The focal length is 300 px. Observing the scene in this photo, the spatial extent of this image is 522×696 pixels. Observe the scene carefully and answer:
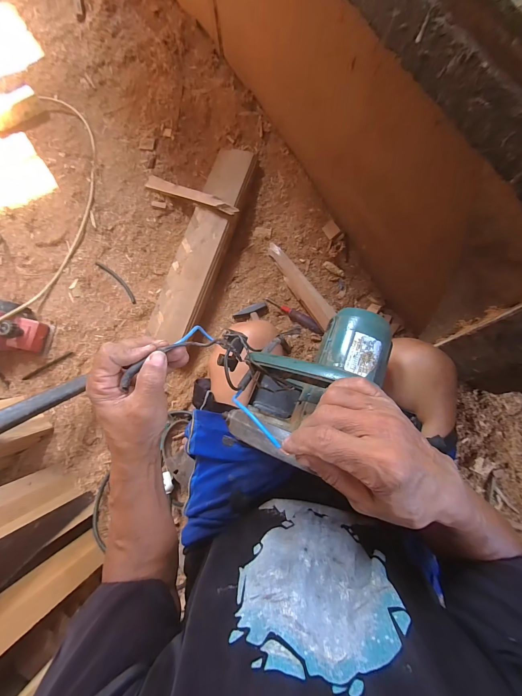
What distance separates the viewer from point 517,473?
0.688m

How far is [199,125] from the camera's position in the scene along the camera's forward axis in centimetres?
93.9

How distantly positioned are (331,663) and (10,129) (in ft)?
4.796

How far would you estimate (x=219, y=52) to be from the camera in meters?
0.923

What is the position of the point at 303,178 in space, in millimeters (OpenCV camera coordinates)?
(119, -477, 840)

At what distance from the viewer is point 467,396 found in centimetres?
66.2

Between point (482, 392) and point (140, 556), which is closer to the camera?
point (140, 556)

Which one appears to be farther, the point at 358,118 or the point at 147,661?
the point at 358,118

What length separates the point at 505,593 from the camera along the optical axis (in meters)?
0.281

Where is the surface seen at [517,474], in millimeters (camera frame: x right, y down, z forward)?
(592, 292, 687)

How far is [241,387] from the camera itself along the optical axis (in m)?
0.340

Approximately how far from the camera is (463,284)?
42.1 centimetres

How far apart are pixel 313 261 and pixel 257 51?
1.774 feet

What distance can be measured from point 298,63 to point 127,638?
0.981 metres

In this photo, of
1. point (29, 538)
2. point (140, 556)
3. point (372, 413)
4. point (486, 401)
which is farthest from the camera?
point (486, 401)

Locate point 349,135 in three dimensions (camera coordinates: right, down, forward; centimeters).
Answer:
(18.3, -44.3, 62.0)

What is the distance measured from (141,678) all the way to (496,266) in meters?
0.531

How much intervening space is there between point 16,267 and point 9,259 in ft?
0.114

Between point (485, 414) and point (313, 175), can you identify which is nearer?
point (485, 414)

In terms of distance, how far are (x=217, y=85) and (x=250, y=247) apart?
54.5cm

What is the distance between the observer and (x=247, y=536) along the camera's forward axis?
0.370 meters

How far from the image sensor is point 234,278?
33.12 inches

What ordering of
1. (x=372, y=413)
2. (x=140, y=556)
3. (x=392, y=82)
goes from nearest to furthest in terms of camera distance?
(x=372, y=413)
(x=140, y=556)
(x=392, y=82)
